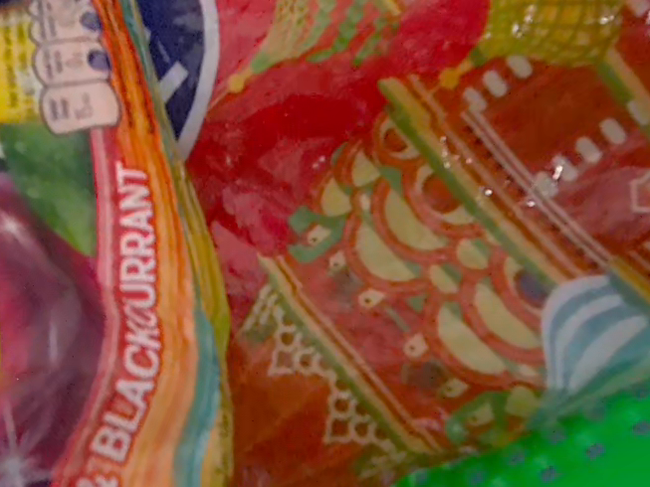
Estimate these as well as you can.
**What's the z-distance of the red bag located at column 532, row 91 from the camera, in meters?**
0.128 m.

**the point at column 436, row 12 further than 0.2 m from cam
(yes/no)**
No.

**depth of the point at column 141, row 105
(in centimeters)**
10.7 cm.

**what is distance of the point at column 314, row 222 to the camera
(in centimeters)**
12.6 cm.

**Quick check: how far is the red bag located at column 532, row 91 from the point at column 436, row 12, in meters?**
0.021 m.

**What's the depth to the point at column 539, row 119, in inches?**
5.0 in.

